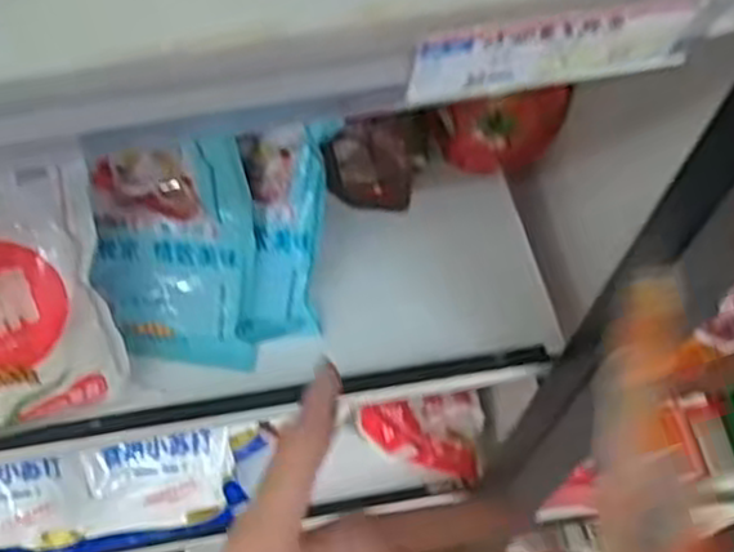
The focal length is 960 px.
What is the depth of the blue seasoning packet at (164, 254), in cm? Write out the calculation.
Opposite edges: (173, 140), (173, 361)
Actual size ≈ 13.7 cm
Apparent size = 361 - 140 = 221 px
Distance = focal length * actual size / apparent size = 960 * 13.7 / 221 = 59.5 cm
